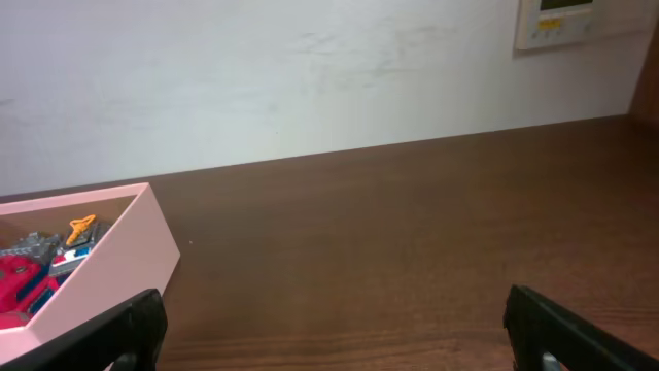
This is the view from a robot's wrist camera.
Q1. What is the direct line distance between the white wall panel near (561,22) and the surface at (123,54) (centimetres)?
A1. 70.6 centimeters

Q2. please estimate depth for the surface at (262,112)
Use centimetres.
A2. 59.3 centimeters

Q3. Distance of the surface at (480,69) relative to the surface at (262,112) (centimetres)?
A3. 38.3 centimeters

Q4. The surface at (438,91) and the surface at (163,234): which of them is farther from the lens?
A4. The surface at (438,91)

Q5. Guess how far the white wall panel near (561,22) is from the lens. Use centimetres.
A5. 52.3 centimeters

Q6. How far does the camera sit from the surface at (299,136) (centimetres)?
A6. 61.6 centimeters

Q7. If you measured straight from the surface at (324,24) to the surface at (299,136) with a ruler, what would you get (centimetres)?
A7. 19.4 centimeters

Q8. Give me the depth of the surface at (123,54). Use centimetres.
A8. 54.0 centimeters

